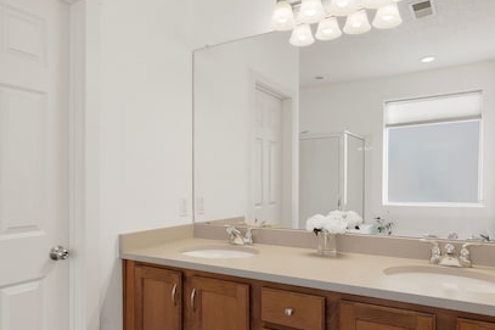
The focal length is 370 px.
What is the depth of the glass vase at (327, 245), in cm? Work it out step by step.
Opposite edges: (326, 232), (326, 256)
True size: about 11.9 cm
Size in the image = 256 - 232 = 24 px
Depth = focal length * true size / size in the image = 370 * 11.9 / 24 = 183.5 cm
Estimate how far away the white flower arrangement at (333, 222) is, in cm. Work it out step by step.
Opposite edges: (305, 222), (362, 222)
True size: about 27.9 cm
Size in the image = 362 - 305 = 57 px
Depth = focal length * true size / size in the image = 370 * 27.9 / 57 = 181.1 cm
